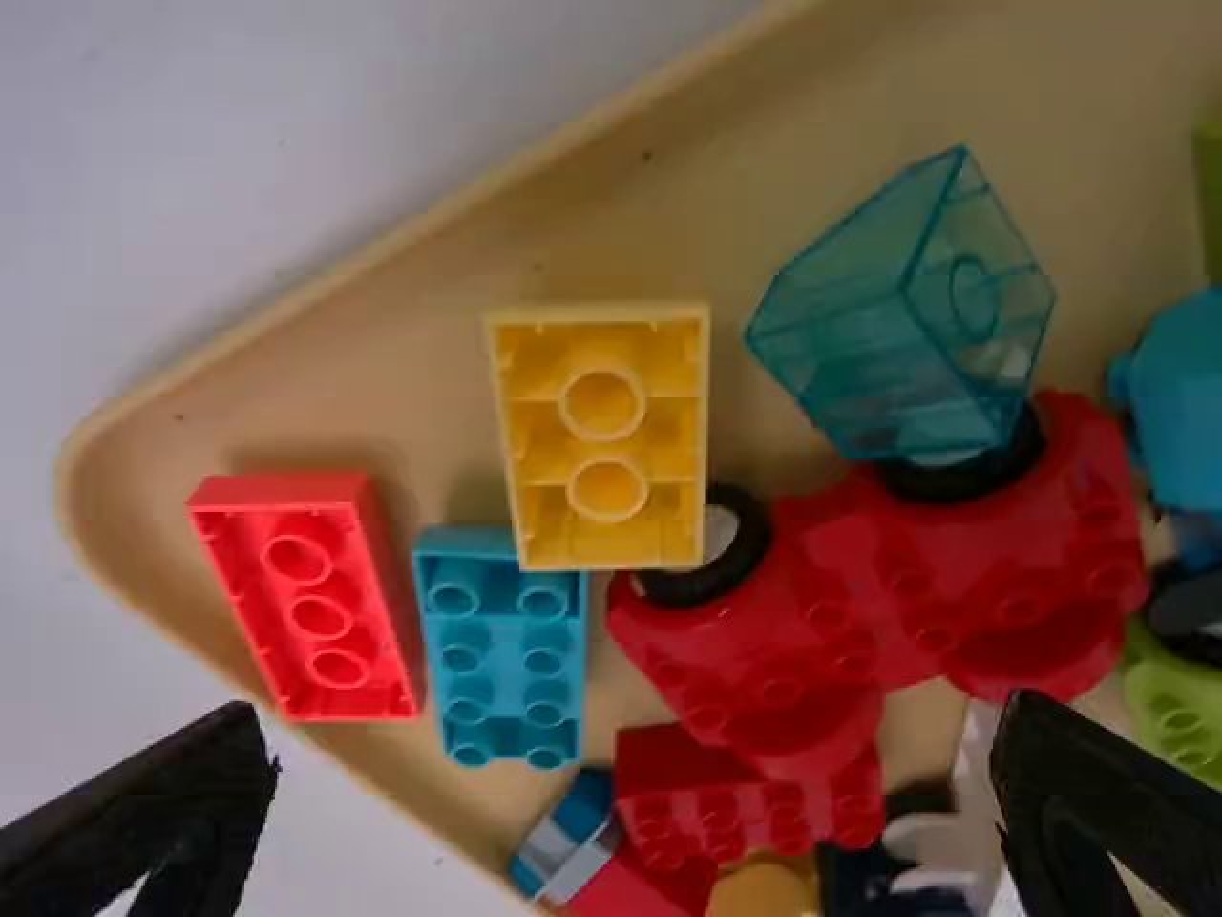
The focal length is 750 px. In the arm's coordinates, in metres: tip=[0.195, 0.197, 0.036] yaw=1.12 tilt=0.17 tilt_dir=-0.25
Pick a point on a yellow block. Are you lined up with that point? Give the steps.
Yellow block: pixel (678, 440)
Spot straight below the gripper: (621, 524)
Error right in the picture ≈ 0.010 m
Error up in the picture ≈ 0.015 m
Picture right, in the arm's axes = (cos(yaw), sin(yaw)) = (cos(1.12), sin(1.12)) = (0.436, 0.900)
Picture up, in the arm's axes = (-sin(yaw), cos(yaw)) = (-0.900, 0.436)
Move = error right · picture right + error up · picture up = 0.010 · (0.436, 0.900) + 0.015 · (-0.900, 0.436) = (-0.009, 0.016) m
New position = tip + move = (0.195, 0.197) + (-0.009, 0.016) = (0.186, 0.213) m
Length of the move = √((-0.009)² + 0.016²) = 0.018 m
Lined up (within 0.02 m)? 0.018 < 0.02, so yes
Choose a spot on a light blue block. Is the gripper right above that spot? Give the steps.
Light blue block: pixel (506, 652)
Spot straight below the gripper: (621, 524)
Error right in the picture ≈ -0.024 m
Error up in the picture ≈ -0.035 m
Picture right, in the arm's axes = (cos(yaw), sin(yaw)) = (cos(1.12), sin(1.12)) = (0.436, 0.900)
Picture up, in the arm's axes = (-sin(yaw), cos(yaw)) = (-0.900, 0.436)
Move = error right · picture right + error up · picture up = -0.024 · (0.436, 0.900) + (-0.035) · (-0.900, 0.436) = (0.021, -0.037) m
New position = tip + move = (0.195, 0.197) + (0.021, -0.037) = (0.216, 0.160) m
Length of the move = √(0.021² + (-0.037)²) = 0.043 m
Lined up (within 0.02 m)? 0.043 ≥ 0.02, so no
